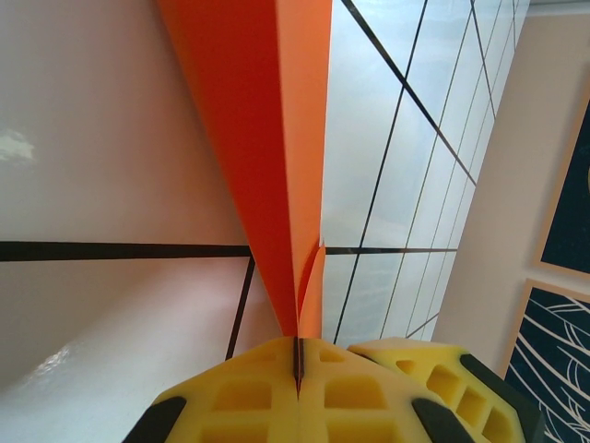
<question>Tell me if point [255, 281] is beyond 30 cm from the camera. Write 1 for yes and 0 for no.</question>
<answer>0</answer>
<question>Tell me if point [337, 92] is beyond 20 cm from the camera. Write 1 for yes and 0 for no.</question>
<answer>0</answer>
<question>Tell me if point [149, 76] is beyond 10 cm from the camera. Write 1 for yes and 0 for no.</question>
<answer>0</answer>
